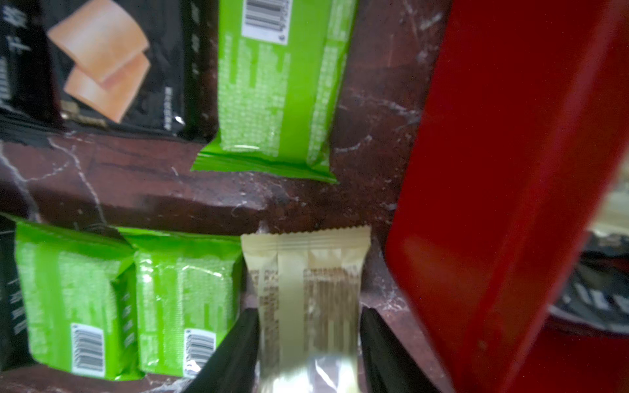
[request] Of the gripper's right or left sides in the wrist camera view, which one lacks the black packet located at <162, 112>?
[reply] Right
[request] Drawing a vertical divider line midway between the cream barcode-up packet located at <304, 268> and the black packet located at <162, 112>, which side of it is the black packet located at <162, 112> on, left or right?
[reply] Left
[request] If pixels are streamed from the bottom row upward, does the black packet located at <162, 112> arrive after the cream barcode-up packet located at <304, 268>?
[reply] Yes
